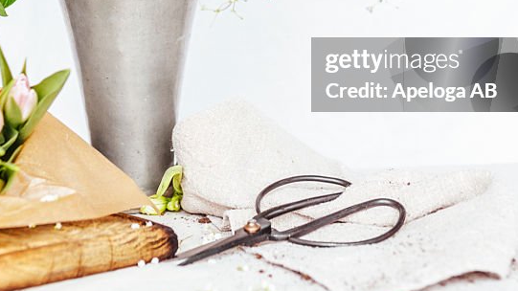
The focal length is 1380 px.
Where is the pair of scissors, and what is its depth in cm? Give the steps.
Pixel: (297, 233)
Edge pixels: (175, 257), (396, 201)
Apparent size = sqrt((396 - 175)**2 + (257 - 201)**2) = 228 px
Actual size ~ 19.5 cm
Distance from the camera = focal length * actual size / apparent size = 1380 * 19.5 / 228 = 118.0 cm
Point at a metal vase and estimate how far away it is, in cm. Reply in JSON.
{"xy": [130, 53], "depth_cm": 129.2}
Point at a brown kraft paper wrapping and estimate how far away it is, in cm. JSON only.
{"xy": [22, 200], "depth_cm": 111.3}
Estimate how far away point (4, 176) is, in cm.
115.5
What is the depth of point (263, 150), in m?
1.350
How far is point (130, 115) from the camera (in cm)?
131.3
